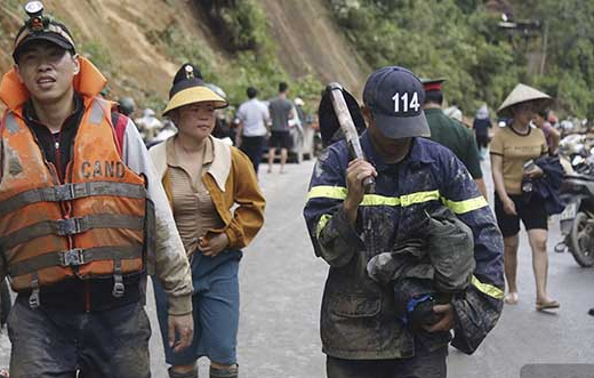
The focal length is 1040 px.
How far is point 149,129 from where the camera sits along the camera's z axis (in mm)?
16505

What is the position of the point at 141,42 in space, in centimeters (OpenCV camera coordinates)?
(-390, -365, 2622)

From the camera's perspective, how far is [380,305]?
3.91m

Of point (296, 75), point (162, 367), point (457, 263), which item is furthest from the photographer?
point (296, 75)

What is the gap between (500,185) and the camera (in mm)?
8876

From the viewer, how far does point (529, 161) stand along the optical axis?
8969mm

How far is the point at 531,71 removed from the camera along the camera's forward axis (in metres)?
78.4

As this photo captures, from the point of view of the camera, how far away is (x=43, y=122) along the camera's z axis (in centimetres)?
393

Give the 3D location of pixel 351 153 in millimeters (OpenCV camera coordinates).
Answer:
(208, -135, 3973)

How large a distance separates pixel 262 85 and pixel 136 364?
2726cm

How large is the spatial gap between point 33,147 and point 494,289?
1785 mm

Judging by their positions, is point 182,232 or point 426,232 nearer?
point 426,232

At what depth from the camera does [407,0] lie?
52774 millimetres

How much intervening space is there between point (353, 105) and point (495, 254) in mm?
1033

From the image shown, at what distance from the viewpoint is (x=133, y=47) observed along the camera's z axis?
2546 centimetres

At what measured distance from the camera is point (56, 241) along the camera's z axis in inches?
148

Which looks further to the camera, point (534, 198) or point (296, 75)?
point (296, 75)

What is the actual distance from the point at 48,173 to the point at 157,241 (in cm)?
51

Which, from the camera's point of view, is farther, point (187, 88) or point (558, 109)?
point (558, 109)

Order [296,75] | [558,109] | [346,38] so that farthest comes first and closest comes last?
[558,109], [346,38], [296,75]

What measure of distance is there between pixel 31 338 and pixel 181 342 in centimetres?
67

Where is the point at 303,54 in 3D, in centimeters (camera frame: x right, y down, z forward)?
(25, -518, 4024)

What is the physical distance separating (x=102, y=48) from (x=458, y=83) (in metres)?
38.6
